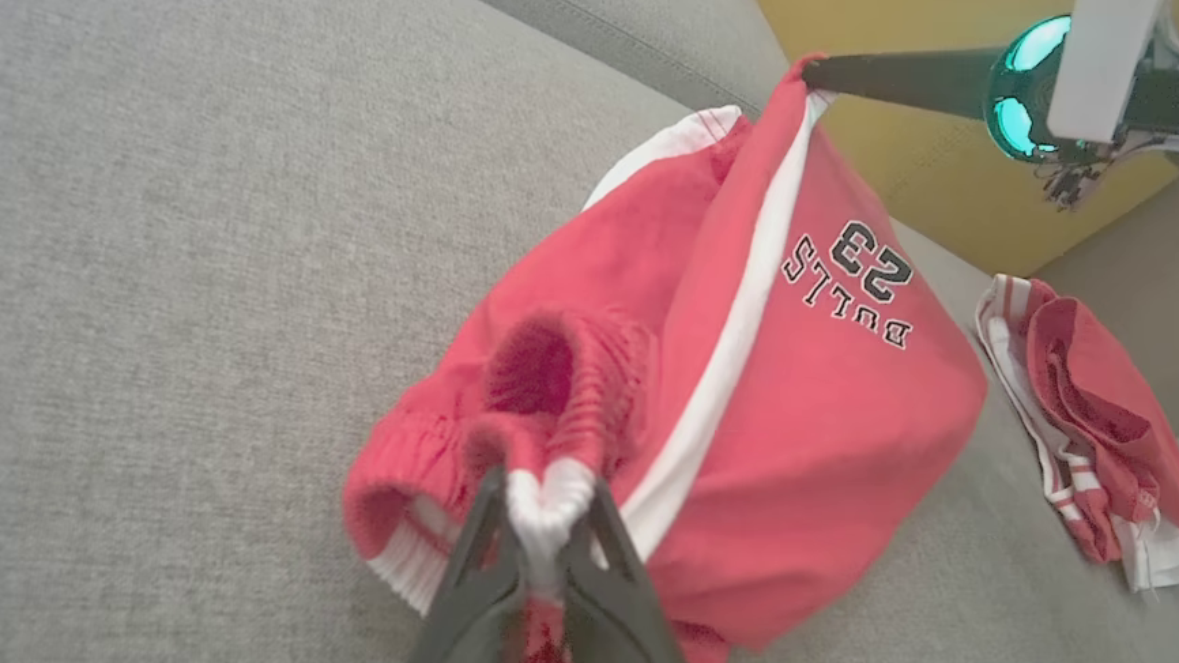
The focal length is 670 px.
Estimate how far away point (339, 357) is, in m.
0.161
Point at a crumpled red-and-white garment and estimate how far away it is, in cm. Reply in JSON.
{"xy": [1097, 425], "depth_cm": 33.7}
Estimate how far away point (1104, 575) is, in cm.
33.3
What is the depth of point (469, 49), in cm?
27.7
